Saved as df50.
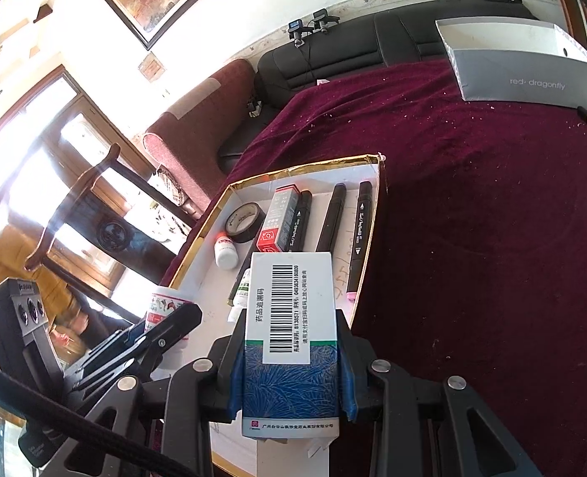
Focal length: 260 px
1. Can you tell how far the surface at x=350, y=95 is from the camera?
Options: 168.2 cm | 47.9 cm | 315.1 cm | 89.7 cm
47.9 cm
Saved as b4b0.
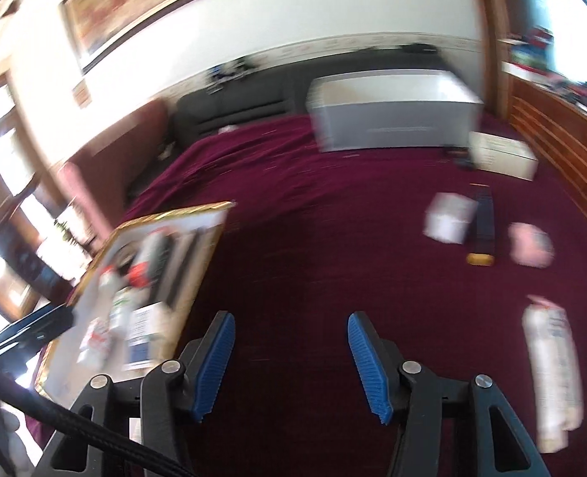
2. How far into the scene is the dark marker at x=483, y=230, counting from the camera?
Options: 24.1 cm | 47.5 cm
24.1 cm
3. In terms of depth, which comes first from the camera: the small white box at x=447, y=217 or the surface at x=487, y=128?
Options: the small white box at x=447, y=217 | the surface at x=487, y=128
the small white box at x=447, y=217
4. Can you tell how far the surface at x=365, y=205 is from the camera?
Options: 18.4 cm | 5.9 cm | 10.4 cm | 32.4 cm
32.4 cm
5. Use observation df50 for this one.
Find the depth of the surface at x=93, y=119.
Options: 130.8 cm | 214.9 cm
214.9 cm
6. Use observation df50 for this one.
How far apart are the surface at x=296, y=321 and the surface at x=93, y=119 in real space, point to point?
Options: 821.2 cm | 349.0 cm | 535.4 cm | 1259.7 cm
349.0 cm
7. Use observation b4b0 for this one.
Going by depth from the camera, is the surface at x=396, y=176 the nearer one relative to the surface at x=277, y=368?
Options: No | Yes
No
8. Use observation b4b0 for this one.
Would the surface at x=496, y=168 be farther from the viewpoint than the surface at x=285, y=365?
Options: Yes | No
Yes
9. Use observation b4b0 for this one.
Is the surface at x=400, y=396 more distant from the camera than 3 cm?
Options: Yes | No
Yes
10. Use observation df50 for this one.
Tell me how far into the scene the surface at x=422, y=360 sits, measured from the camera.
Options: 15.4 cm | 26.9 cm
15.4 cm
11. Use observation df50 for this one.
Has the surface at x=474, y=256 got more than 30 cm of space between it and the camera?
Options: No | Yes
No
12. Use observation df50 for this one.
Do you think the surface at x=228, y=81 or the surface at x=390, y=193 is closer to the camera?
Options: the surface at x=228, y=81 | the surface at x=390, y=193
the surface at x=390, y=193
